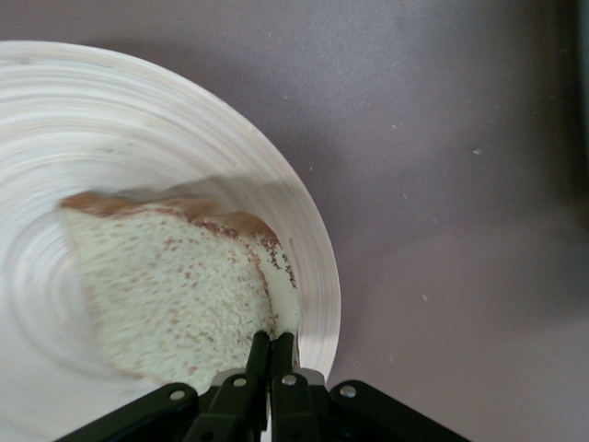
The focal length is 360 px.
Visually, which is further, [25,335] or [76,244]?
[25,335]

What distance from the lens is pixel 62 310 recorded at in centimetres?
23.9

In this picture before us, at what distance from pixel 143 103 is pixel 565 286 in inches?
12.39

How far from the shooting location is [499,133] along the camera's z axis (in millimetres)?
231

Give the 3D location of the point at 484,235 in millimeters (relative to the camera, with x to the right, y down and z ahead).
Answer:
(133, 9, 251)

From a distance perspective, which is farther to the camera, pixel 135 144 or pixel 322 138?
pixel 322 138

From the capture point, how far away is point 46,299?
0.23 m

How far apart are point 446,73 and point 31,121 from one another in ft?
0.78

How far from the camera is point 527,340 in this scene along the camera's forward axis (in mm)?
280

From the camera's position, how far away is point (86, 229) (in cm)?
19.2

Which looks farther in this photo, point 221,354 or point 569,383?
point 569,383

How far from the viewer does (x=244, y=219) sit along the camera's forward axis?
0.553ft

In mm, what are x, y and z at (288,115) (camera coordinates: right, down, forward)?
(-5, -66, 221)

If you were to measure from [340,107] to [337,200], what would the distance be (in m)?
0.06

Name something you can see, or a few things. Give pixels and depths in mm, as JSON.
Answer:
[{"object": "bread", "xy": [175, 290], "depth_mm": 185}, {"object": "plate", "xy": [317, 276], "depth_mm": 208}]

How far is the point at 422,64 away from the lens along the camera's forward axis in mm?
217

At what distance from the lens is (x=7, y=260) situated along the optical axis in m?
0.22

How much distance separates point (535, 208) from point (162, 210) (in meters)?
0.24
